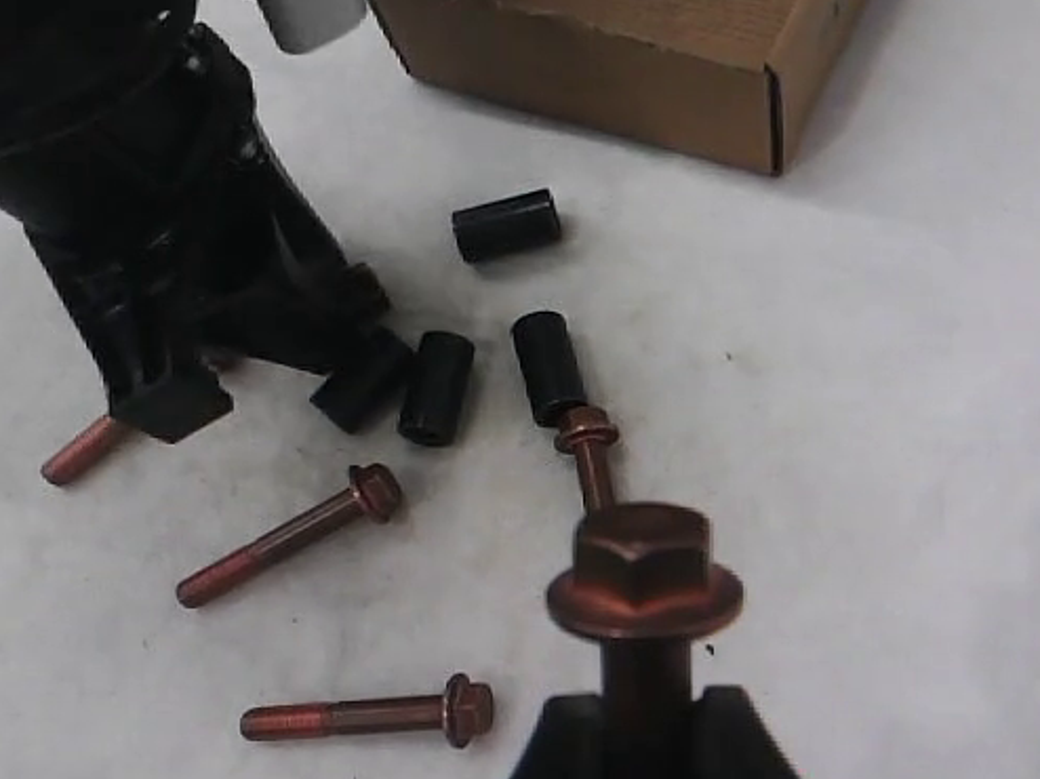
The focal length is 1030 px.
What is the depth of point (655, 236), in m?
0.320
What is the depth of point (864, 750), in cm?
26.5
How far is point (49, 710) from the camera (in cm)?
29.1
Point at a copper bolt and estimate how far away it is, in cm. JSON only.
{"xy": [645, 573], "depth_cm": 9.5}
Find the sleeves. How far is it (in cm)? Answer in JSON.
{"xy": [508, 224], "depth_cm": 31.5}
